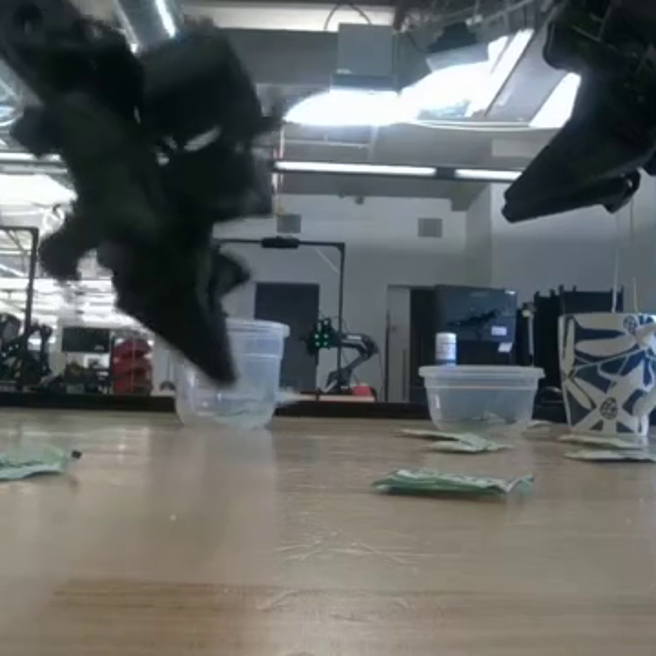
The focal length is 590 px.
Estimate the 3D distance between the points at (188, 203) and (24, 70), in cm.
13.8
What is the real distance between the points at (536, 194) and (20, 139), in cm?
32.4
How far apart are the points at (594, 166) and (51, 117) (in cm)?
32.7
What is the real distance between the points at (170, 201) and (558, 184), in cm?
22.3
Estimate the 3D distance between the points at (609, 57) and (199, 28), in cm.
25.9
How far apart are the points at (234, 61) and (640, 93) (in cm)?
23.6
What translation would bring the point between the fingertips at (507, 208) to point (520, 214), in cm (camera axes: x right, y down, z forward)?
1.1, 0.2, 0.9
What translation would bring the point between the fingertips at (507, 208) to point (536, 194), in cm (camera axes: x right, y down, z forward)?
1.0, -0.4, -2.2
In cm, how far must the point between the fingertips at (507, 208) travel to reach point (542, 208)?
2.5
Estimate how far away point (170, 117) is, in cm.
37.7
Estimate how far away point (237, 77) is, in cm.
37.9
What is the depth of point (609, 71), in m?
0.365
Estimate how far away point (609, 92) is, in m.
0.312
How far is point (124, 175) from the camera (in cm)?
35.9
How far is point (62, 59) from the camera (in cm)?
37.1
